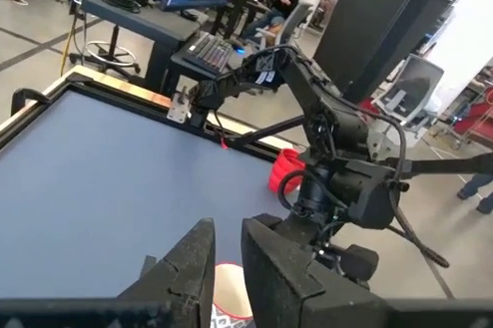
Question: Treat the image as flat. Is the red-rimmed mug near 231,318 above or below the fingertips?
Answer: Below.

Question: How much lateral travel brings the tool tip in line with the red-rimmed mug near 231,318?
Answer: Right 29 mm.

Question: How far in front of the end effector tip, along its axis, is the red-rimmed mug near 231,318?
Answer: 223 mm.

